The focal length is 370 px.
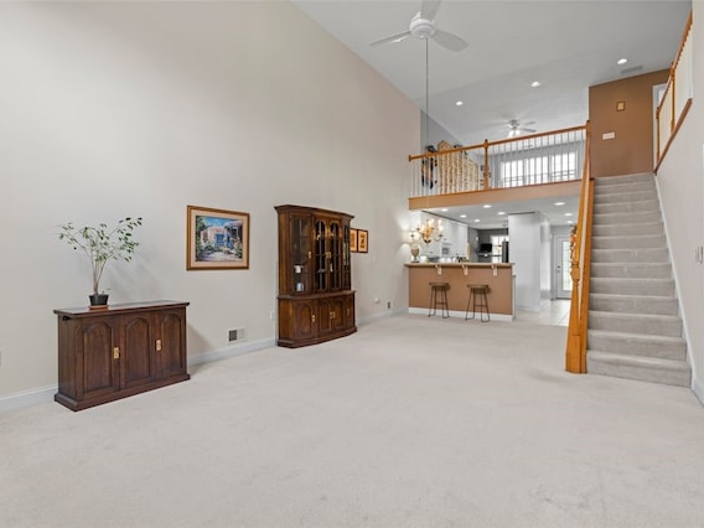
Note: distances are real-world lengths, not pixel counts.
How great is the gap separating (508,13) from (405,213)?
14.3ft

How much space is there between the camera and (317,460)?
227cm

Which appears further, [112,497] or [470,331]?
[470,331]

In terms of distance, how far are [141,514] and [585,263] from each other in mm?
4959

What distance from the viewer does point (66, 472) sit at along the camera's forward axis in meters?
2.17

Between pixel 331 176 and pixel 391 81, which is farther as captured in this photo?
pixel 391 81

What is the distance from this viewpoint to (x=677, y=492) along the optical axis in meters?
1.90

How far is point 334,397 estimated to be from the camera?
3.34 metres

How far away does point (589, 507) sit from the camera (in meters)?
1.80

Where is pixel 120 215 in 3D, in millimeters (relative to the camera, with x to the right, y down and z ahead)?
(-2353, -498, 3871)

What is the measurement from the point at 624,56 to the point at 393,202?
5401mm

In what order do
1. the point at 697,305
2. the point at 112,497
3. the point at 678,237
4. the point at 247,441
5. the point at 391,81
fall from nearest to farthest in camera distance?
the point at 112,497
the point at 247,441
the point at 697,305
the point at 678,237
the point at 391,81

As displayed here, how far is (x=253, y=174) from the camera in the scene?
17.3ft

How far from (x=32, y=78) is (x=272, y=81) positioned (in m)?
2.96

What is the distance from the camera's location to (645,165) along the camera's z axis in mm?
8140

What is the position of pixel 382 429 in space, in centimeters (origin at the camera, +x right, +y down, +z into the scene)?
(22, 119, 268)

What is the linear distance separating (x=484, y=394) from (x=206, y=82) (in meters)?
4.73

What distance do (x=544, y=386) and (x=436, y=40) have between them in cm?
461

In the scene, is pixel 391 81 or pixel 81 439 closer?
pixel 81 439

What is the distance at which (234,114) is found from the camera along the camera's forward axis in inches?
198

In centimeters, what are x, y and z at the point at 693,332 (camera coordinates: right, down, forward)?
(326, 66, 350)

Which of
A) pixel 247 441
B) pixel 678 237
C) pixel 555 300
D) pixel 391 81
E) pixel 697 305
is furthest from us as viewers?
pixel 555 300

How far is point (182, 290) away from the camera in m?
4.43
